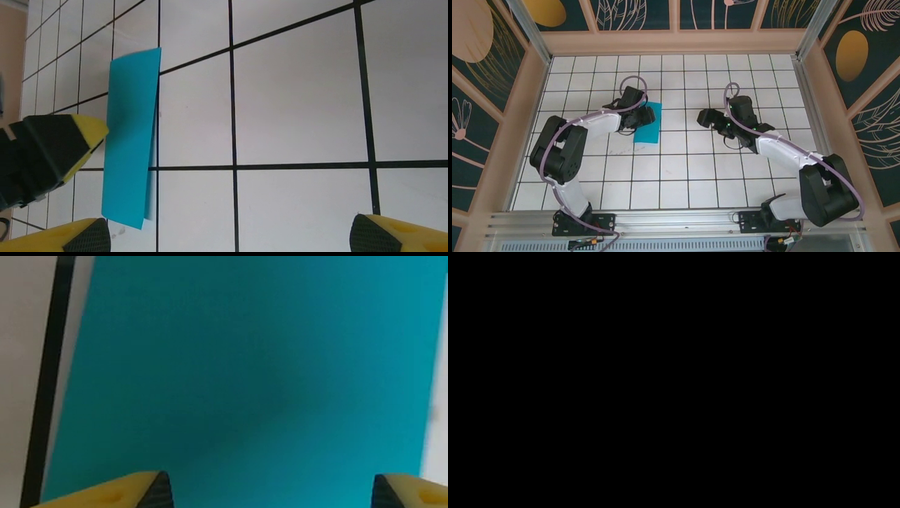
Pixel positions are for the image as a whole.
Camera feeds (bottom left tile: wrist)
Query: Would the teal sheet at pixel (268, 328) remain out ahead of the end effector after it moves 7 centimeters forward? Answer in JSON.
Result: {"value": false}
